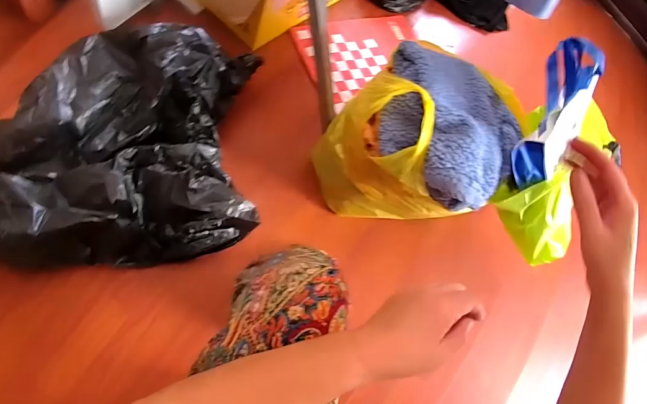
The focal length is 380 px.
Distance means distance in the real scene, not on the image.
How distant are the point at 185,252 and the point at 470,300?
1.762ft

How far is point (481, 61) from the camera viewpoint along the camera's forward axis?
1.177m

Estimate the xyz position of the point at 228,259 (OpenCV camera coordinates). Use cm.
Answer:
(-20.0, 12.3, 79.3)

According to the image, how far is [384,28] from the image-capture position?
3.500 ft

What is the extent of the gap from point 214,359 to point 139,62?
1.970 ft

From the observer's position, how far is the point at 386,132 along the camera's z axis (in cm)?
56.1

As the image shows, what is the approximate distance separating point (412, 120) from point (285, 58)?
18.95 inches

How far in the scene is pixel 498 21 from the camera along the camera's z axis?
4.083 ft

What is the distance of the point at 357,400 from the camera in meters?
0.721

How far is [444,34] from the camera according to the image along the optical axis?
1.115 meters

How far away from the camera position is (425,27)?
111.5cm

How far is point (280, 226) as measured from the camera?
83.1 centimetres

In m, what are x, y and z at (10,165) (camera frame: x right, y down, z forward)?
(-0.611, -0.067, 0.563)

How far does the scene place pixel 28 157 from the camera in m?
0.586

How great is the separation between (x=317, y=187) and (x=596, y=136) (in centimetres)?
66.3

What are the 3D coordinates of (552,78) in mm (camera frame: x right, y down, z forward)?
(350, -177, 476)

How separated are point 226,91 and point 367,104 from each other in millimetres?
299

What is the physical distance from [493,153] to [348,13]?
705 millimetres
